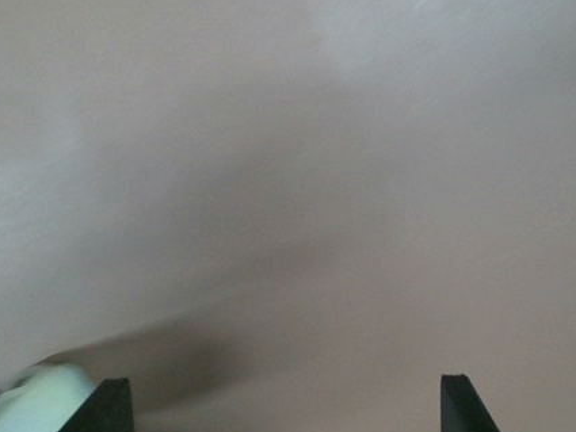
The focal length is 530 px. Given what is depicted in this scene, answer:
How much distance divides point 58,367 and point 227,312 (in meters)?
0.155

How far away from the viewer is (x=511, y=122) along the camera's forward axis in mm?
399

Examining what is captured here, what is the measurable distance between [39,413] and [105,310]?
9.2cm

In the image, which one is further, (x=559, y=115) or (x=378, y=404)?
(x=378, y=404)

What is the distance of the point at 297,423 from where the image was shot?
1.605 feet

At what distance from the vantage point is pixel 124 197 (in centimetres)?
44.0

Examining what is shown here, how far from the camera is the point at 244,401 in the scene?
0.487 metres

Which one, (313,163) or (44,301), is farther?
(44,301)

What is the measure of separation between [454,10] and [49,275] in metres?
0.397

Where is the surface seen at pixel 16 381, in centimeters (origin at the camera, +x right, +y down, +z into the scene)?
(-24.1, 14.7, 48.7)

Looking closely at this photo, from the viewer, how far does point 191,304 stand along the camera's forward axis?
46.3cm

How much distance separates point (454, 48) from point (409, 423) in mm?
332

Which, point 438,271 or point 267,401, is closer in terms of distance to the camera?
point 438,271

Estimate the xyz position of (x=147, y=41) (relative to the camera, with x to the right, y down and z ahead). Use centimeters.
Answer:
(-10.8, -13.4, 40.3)

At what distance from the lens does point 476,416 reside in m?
0.122

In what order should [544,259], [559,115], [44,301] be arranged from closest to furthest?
[559,115] < [544,259] < [44,301]

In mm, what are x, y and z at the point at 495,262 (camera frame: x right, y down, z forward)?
(174, 39, 432)

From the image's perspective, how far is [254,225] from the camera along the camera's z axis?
43.8 centimetres

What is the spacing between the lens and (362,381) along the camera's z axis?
47.2 centimetres

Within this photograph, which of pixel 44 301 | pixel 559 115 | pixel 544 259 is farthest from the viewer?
pixel 44 301

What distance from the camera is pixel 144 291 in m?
0.463

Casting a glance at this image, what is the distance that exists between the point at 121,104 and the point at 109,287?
0.158 m

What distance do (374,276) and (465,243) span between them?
81 mm
